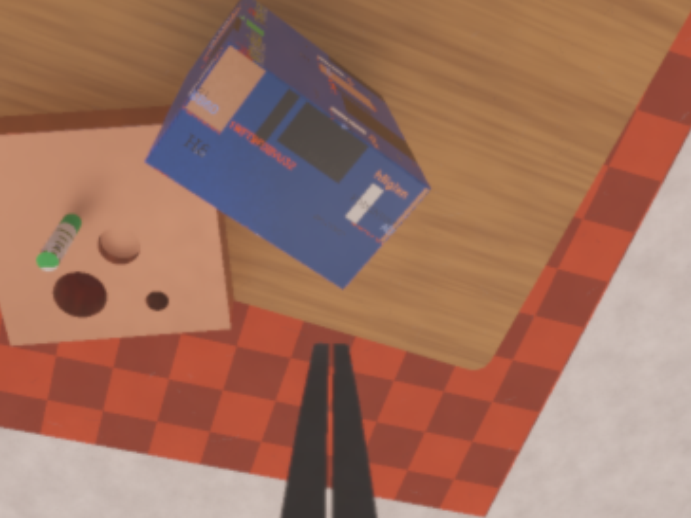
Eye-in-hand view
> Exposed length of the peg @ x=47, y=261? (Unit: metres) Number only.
0.046
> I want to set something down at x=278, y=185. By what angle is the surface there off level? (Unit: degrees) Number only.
0
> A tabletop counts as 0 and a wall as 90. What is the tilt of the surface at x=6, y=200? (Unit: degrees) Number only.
0
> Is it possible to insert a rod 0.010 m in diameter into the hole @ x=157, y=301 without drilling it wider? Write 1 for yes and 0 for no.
1
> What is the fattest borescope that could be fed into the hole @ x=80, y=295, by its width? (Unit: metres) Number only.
0.032
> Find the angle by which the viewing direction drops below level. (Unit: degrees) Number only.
61
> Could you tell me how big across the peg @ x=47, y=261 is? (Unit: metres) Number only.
0.011
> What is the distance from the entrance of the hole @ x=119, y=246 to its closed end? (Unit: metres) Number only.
0.008
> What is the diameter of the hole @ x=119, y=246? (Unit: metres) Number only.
0.024
